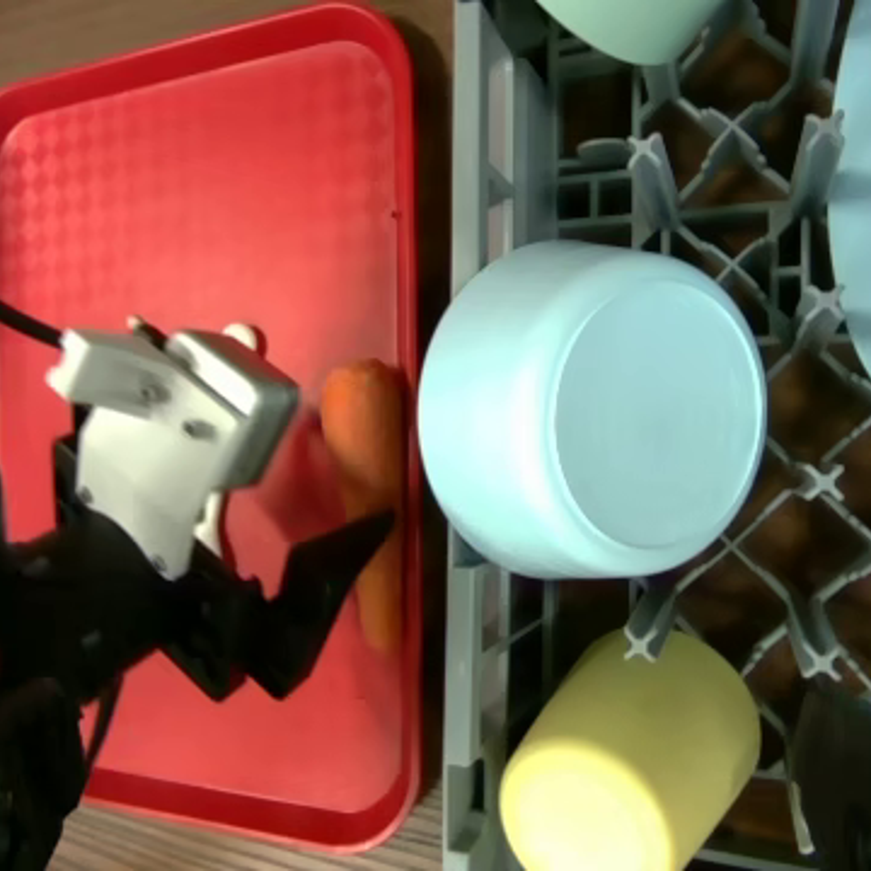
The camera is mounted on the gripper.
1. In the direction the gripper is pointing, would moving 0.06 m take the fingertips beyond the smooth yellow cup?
no
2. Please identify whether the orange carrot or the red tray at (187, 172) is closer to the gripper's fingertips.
orange carrot
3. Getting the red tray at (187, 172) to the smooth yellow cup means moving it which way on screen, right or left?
right
